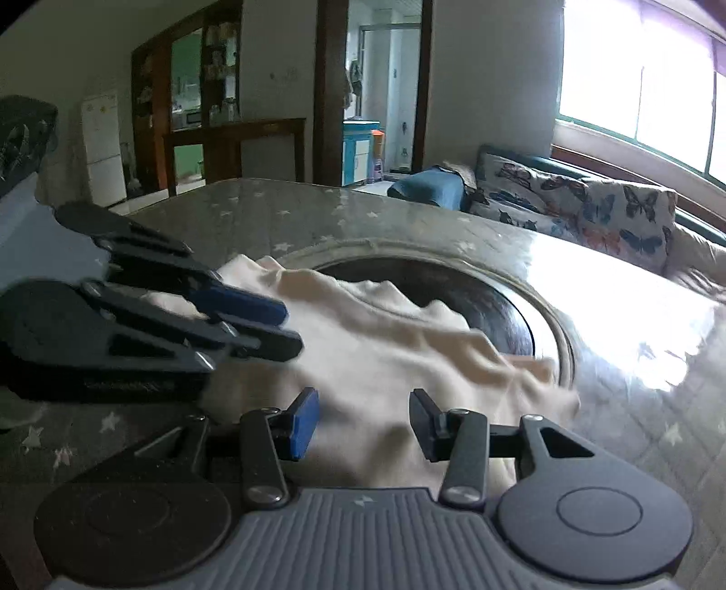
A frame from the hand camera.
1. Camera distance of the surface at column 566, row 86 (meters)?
1.709m from the camera.
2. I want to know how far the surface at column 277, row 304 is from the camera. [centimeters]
Maybe 18.5cm.
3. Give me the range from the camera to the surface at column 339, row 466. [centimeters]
Roughly 14.6cm from the viewpoint.
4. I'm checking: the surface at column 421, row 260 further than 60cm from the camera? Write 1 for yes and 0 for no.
0
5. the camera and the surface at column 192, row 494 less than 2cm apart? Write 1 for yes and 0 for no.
0
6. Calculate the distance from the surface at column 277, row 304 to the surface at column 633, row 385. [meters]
Estimated: 0.286m.
